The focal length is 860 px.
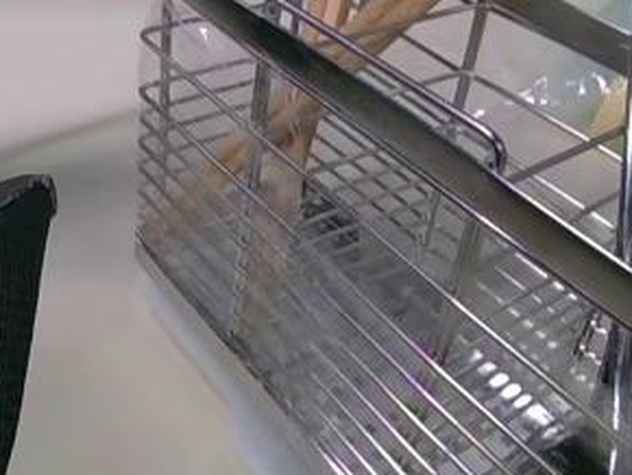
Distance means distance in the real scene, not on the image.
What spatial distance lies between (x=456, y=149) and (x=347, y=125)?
1.42 inches

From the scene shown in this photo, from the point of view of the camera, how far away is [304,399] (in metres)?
0.255

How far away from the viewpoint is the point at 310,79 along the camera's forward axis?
0.619 ft

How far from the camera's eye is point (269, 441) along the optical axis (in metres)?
0.274

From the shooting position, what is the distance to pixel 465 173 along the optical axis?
163mm

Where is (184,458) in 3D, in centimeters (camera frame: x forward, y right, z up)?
(27.3, -4.1, -6.9)

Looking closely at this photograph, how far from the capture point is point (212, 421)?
28.5 centimetres

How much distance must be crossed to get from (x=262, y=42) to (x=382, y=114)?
4.1 cm

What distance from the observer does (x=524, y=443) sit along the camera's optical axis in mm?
188

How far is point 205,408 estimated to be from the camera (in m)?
0.288

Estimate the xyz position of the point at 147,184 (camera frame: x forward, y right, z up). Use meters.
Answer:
(0.291, -0.057, 0.018)

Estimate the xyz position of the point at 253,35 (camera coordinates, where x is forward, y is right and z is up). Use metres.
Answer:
(0.200, -0.014, 0.048)

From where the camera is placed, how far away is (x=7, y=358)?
8.2 cm

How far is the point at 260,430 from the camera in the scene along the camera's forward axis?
0.277 m
